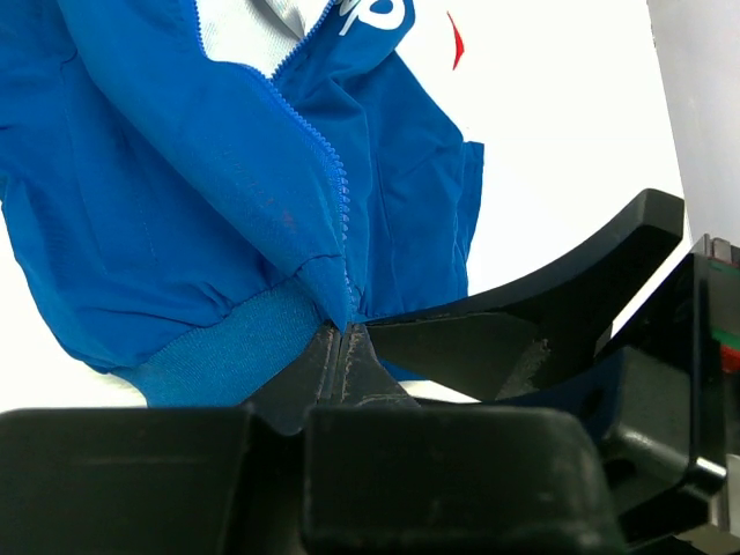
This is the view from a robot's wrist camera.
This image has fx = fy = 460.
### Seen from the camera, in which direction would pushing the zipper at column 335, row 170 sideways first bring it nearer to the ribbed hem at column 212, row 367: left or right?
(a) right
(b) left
(b) left

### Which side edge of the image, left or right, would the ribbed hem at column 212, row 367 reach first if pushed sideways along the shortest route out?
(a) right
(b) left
(b) left

